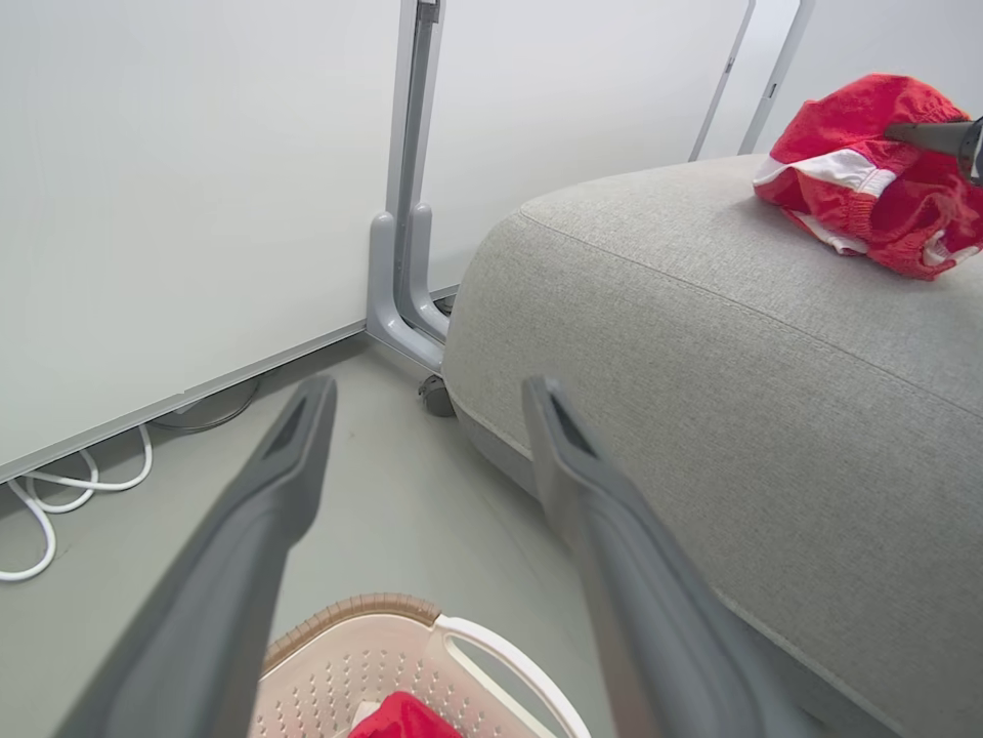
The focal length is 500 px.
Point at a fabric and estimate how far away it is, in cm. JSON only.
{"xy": [877, 193], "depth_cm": 34.6}
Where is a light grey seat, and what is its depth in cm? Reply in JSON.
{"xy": [844, 411], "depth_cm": 30.6}
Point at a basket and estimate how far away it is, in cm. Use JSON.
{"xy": [376, 649], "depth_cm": 33.5}
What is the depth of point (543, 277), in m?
0.440
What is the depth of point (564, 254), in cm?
43.2
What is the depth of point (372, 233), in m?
0.683
